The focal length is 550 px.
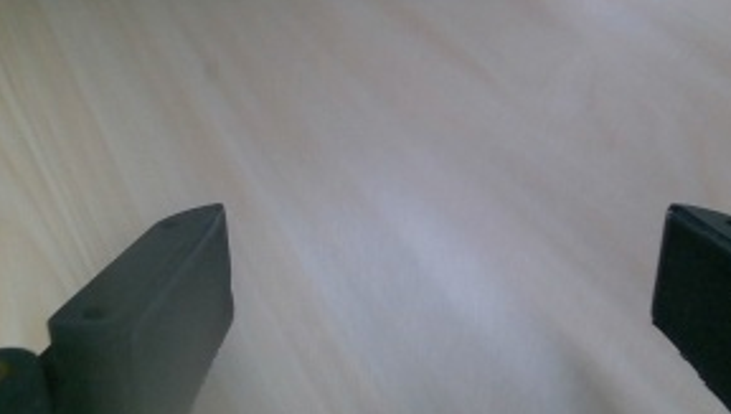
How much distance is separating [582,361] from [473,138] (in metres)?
0.072

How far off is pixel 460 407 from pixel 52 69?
186 millimetres

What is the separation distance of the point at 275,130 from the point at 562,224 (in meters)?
0.092

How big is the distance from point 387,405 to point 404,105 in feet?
0.304

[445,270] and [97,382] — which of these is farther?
[445,270]

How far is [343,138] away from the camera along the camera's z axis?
0.567 ft

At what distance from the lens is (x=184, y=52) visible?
8.02 inches

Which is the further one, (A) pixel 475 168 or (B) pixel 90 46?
(B) pixel 90 46

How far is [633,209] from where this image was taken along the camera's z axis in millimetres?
147

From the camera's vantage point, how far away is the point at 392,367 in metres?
0.133

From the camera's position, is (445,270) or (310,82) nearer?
(445,270)

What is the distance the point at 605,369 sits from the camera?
12.6 centimetres

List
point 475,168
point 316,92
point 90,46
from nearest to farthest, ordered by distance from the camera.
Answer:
point 475,168 < point 316,92 < point 90,46

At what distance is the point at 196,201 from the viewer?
16.6cm

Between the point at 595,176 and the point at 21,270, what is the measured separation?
0.165 m

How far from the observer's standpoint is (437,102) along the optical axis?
0.176m

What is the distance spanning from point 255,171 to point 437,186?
2.19 inches

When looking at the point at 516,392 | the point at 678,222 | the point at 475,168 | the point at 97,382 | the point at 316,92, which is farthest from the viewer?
the point at 316,92

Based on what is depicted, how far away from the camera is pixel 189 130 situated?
182 millimetres

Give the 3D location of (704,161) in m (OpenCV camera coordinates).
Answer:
(0.097, -0.013, 0.152)

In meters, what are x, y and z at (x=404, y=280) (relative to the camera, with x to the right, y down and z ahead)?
(0.010, 0.019, 0.145)

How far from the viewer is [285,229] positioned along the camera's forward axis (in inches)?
6.20

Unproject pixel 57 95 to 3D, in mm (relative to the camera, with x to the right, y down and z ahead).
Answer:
(-109, -40, 199)
